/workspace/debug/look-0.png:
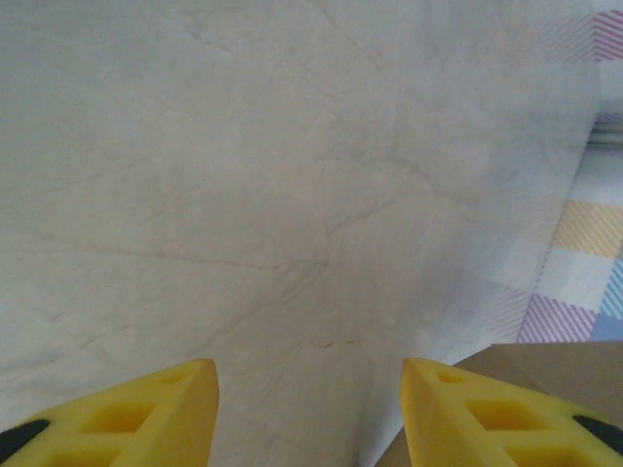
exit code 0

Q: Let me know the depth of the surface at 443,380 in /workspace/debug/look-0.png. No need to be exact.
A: Roughly 78 mm.
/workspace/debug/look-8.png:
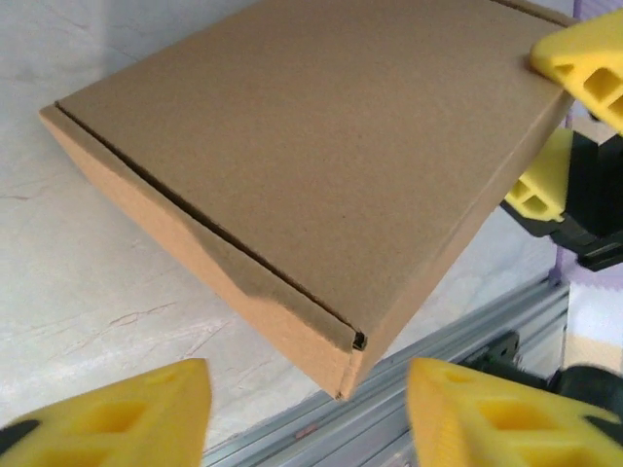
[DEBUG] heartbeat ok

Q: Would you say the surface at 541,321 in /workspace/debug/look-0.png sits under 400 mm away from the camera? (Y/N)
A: N.
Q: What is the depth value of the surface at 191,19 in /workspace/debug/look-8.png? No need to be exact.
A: Roughly 188 mm.
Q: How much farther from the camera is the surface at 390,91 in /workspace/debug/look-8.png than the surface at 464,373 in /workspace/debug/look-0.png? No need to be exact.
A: 62 mm.
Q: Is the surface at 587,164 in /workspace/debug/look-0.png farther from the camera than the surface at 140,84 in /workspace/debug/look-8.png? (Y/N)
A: Y.
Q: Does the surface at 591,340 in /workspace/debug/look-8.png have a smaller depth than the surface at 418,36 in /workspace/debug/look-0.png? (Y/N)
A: N.
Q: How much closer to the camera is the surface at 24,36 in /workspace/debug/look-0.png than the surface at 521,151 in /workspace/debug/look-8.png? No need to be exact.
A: 34 mm.
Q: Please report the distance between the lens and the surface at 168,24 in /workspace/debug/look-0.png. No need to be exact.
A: Roughly 127 mm.
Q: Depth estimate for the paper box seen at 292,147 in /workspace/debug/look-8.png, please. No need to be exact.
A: Roughly 123 mm.
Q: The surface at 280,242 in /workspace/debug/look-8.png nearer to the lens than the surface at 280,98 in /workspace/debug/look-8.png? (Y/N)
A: Y.
